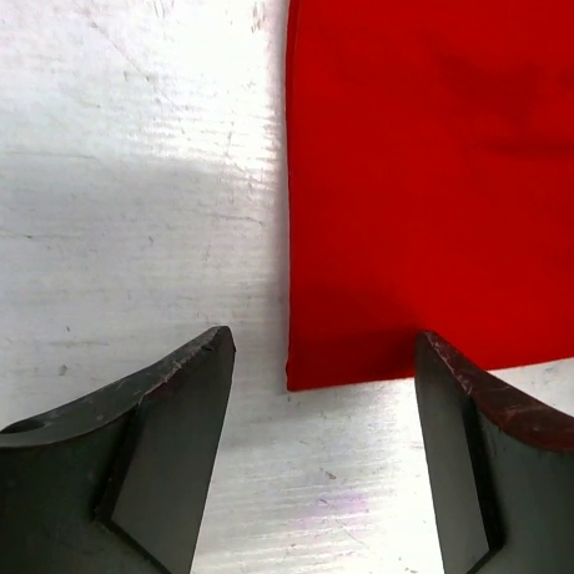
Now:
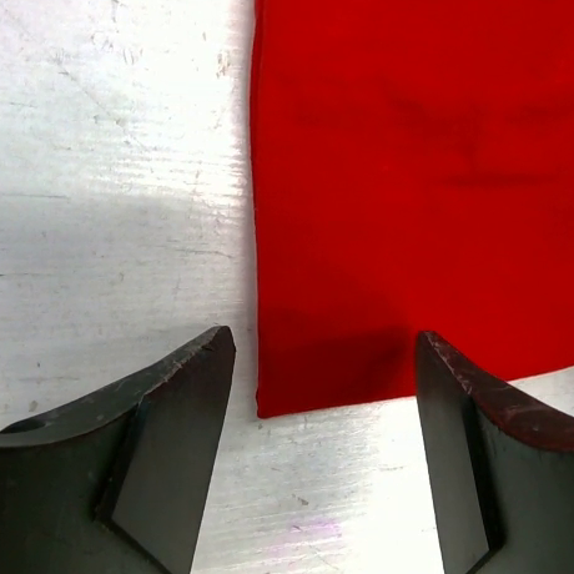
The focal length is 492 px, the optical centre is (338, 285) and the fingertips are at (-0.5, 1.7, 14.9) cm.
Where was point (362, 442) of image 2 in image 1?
[393, 418]
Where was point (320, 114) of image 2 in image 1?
[359, 74]
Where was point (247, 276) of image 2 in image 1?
[280, 244]
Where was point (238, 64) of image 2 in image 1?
[274, 17]
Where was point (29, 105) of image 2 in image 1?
[57, 59]
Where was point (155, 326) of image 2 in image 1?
[184, 293]
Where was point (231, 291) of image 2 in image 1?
[263, 259]
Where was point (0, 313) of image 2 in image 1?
[30, 276]
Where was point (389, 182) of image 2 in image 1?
[430, 149]
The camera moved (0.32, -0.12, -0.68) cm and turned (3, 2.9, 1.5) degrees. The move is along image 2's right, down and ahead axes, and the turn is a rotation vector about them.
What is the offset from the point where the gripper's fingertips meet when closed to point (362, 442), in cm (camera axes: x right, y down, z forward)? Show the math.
Same point in image 1: (393, 418)
Lens distortion: small
Without the rotation = (393, 418) rotated by (-3, -2.9, -1.5) degrees = (372, 444)
Disparity in x = 372 - 362 = 10 px
Pixels from centre = 372 - 338 = 34 px
Depth = (focal length * move right - pixels from centre * move ahead) / disparity = (492 * 0.32 - 34 * (-0.68)) / 10 = (157.44 - (-23.12)) / 10 = 180.56 / 10 = 18.1 cm
Right of the camera = (x - centre x) * depth / focal length = (362 - 338) * 18.1 / 492 = 0.9 cm
Down from the camera = (y - centre y) * depth / focal length = (442 - 285) * 18.1 / 492 = 5.8 cm
From the fingertips = (right, down, depth) - fingertips = (0.9, 5.8, 18.1) - (-0.5, 1.7, 14.9) = (1.4, 4.1, 3.2) cm
If I closed now, would that point be between the fingertips? no
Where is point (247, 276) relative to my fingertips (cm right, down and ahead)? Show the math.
Same point in image 1: (280, 244)
Lens distortion: small
Without the rotation = (280, 244) rotated by (-3, -2.9, -1.5) degrees = (254, 272)
Disparity in x = 254 - 247 = 7 px, too small to triangulate
Estimated depth ≈ 16.1 cm
Right of the camera = (x - centre x) * depth / focal length = (247 - 338) * 16.1 / 492 = -3.0 cm
Down from the camera = (y - centre y) * depth / focal length = (276 - 285) * 16.1 / 492 = -0.3 cm
From the fingertips = (right, down, depth) - fingertips = (-3.0, -0.3, 16.1) - (-0.5, 1.7, 14.9) = (-2.5, -2.0, 1.2) cm
If I closed now, would that point be between the fingertips? no
